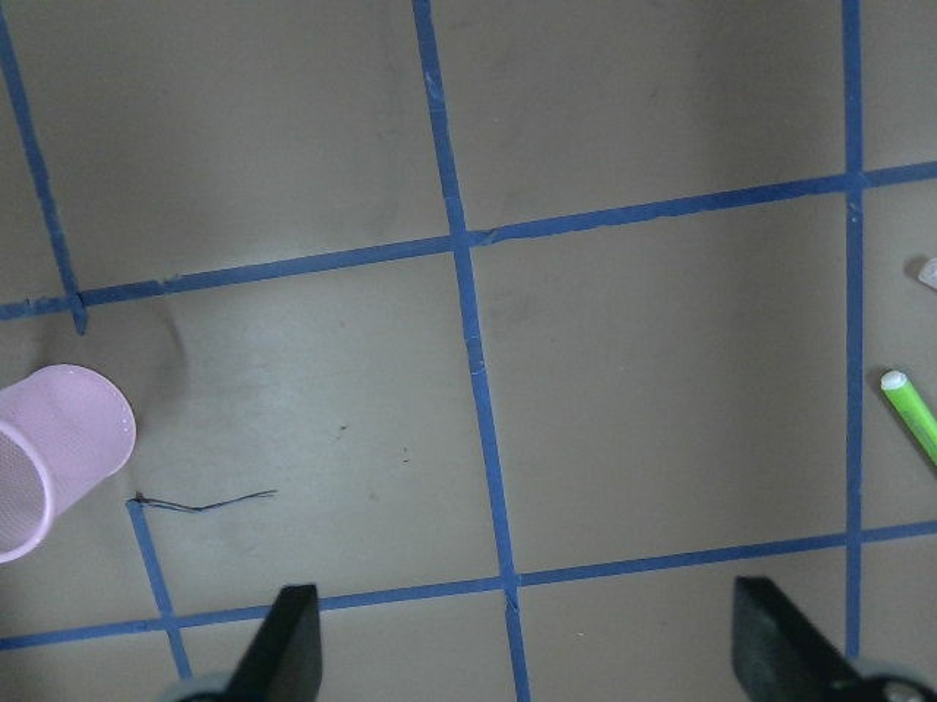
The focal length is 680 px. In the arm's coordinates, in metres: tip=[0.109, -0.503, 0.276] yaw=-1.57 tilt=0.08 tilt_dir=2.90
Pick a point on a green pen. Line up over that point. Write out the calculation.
Green pen: pixel (899, 391)
Where the gripper would land: (499, 358)
Error right in the image ≈ 0.250 m
Error up in the image ≈ -0.024 m
Image right, in the arm's axes = (cos(yaw), sin(yaw)) = (cos(-1.57), sin(-1.57)) = (0.001, -1.000)
Image up, in the arm's axes = (-sin(yaw), cos(yaw)) = (1.000, 0.001)
Move = error right × image right + error up × image up = 0.250 × (0.001, -1.000) + (-0.024) × (1.000, 0.001) = (-0.024, -0.250) m
New position = tip + move = (0.109, -0.503) + (-0.024, -0.250) = (0.085, -0.753) m
Length of the move = √((-0.024)² + (-0.250)²) = 0.251 m
Lined up before moving (within 0.02 m)? 0.251 ≥ 0.02, so no
